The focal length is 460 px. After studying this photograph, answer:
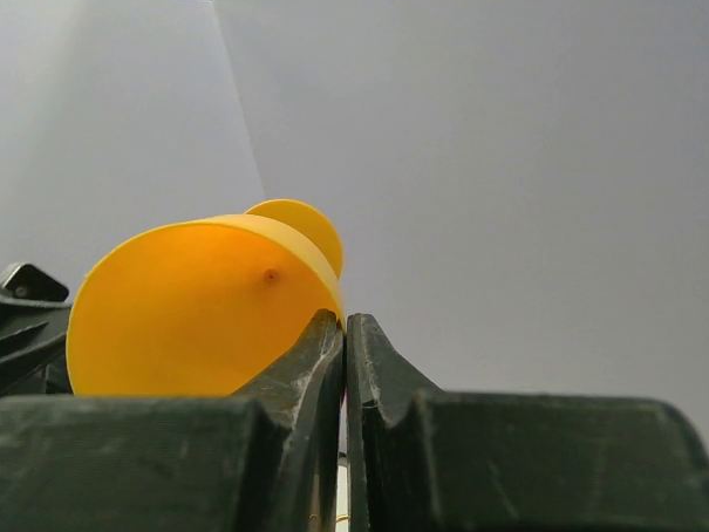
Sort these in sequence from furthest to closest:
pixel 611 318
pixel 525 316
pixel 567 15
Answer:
pixel 525 316 > pixel 611 318 > pixel 567 15

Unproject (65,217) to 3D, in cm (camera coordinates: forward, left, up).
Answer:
(62.4, 39.7, 6.7)

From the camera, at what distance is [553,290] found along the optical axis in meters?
0.61

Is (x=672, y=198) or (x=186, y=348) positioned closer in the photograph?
(x=186, y=348)

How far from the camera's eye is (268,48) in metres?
0.77

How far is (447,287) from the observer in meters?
0.71

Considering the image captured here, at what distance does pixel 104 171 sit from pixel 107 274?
0.63 metres

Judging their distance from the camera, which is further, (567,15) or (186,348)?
(567,15)

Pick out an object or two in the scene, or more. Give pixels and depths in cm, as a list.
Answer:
- bowl (191, 324): 13.3 cm

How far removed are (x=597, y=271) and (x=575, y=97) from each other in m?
0.21

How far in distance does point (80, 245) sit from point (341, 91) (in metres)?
0.44

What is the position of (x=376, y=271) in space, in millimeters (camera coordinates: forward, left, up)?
(782, -38, -9)

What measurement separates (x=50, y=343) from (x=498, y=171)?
0.53m

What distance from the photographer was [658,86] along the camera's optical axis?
1.541ft

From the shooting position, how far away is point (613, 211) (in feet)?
1.75

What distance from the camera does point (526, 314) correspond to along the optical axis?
644mm

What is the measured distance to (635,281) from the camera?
1.789ft

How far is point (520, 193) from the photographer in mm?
593
